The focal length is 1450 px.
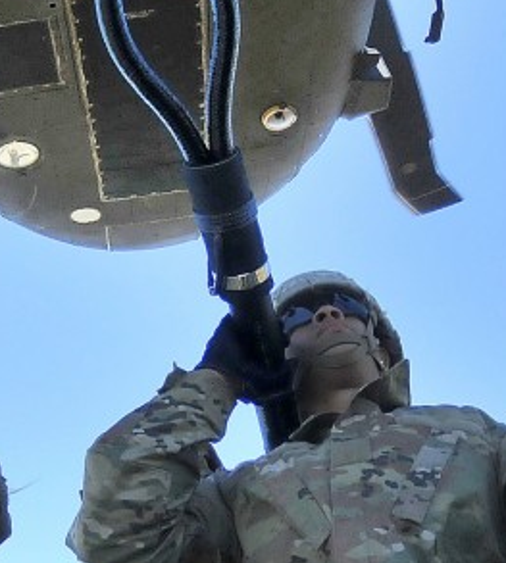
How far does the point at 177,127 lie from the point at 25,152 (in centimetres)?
222

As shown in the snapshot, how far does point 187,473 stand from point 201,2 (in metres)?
2.57

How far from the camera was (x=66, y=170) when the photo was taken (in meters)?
5.83

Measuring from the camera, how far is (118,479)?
322 centimetres

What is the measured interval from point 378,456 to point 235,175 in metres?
0.82

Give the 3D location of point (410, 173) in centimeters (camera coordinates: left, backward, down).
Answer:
(-74, -701, -51)

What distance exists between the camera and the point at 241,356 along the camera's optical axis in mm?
3694

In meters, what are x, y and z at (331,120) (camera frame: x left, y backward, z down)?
(-0.32, -6.15, -0.67)

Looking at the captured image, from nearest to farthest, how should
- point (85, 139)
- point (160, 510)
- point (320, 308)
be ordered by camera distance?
point (160, 510), point (320, 308), point (85, 139)

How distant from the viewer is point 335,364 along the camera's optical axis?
390cm

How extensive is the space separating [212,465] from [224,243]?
129 centimetres

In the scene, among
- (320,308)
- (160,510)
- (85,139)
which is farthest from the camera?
(85,139)

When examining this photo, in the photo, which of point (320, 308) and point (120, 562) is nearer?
point (120, 562)

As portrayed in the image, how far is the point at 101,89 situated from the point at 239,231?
2089 mm

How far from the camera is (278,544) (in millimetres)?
3307

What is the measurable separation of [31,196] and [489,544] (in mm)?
3241

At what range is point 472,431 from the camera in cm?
344

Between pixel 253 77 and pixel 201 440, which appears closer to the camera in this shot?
pixel 201 440

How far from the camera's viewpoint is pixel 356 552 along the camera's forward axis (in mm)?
3161

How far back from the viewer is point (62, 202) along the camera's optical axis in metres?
5.98

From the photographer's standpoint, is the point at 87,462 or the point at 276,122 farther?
the point at 276,122

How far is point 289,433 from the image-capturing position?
388 centimetres

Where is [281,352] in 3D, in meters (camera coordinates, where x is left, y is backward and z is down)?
(-0.07, -3.73, 0.18)
